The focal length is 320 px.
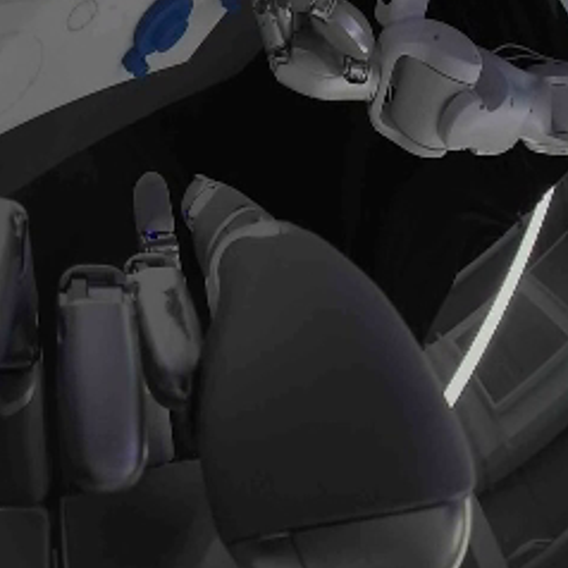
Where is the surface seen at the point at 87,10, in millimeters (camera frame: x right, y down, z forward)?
(-123, -146, 153)

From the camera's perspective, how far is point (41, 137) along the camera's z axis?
236 mm

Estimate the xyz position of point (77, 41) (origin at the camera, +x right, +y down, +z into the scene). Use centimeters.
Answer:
(-14.2, -14.0, 17.0)

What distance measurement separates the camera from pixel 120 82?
281 mm

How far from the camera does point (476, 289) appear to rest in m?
2.225

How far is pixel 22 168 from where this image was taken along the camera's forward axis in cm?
24.6

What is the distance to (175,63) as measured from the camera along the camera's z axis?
14.97 inches

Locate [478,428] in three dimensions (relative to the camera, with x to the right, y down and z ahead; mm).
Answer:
(1377, 797, 1994)

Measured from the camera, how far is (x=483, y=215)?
3.983 ft

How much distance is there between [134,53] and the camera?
242mm

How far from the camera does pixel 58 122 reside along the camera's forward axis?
24.4 cm

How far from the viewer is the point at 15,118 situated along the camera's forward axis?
170 mm
